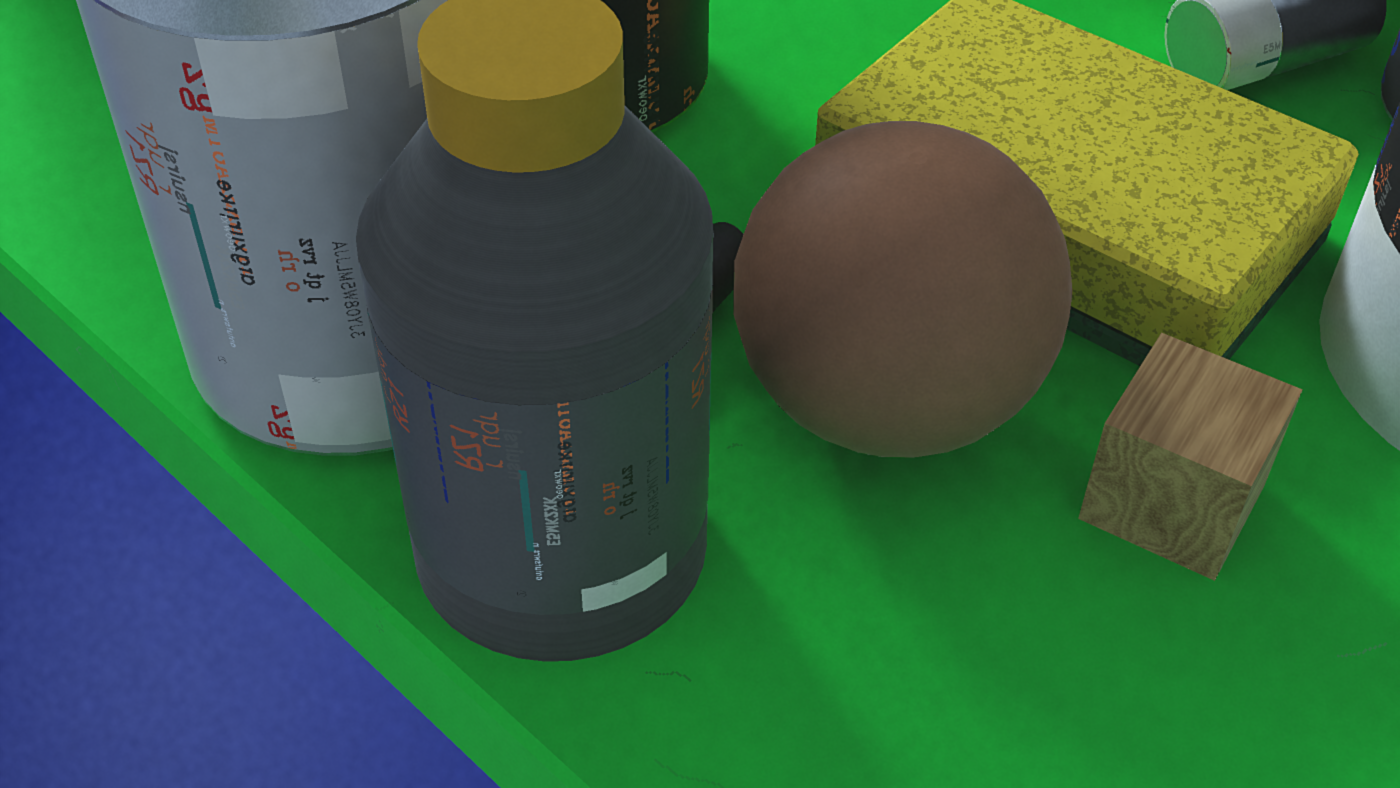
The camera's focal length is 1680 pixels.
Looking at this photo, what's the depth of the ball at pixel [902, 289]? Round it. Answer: 0.30 m
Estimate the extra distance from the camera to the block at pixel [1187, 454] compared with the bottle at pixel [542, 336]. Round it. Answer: 0.06 m
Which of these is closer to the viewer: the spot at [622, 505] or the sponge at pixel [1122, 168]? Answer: the spot at [622, 505]
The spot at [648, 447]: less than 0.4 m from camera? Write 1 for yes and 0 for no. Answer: 1
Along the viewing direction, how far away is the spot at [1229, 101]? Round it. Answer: 0.39 m
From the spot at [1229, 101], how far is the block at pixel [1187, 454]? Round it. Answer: 0.11 m
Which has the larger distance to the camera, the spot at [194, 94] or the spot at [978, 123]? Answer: the spot at [978, 123]
